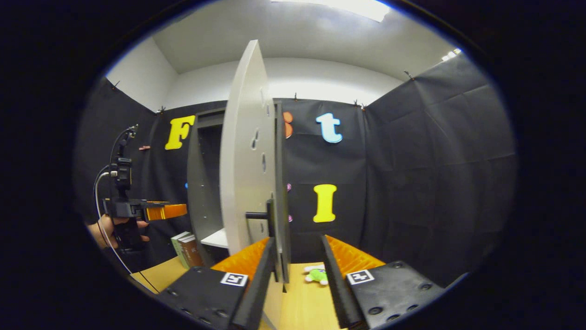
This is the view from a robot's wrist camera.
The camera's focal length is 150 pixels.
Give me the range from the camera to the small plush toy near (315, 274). 21.6 inches
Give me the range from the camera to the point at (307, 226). 39.6 inches
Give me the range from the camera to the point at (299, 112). 44.0 inches
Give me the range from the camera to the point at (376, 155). 40.1 inches
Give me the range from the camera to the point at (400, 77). 56.7 inches
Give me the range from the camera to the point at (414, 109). 24.7 inches
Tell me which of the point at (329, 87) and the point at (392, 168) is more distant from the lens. the point at (329, 87)
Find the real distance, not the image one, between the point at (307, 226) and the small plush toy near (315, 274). 18.4 inches
